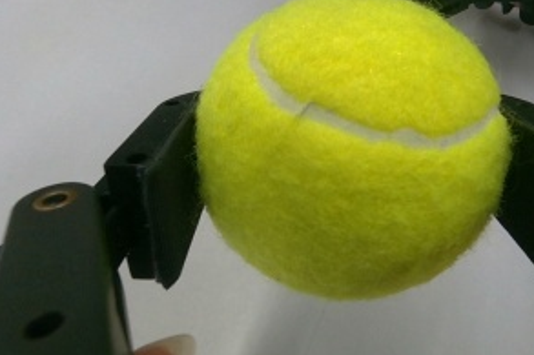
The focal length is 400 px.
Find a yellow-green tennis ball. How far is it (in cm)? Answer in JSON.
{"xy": [352, 139], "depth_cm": 6.9}
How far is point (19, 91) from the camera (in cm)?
20.8
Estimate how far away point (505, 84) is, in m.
0.28
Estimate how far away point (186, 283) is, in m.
0.17
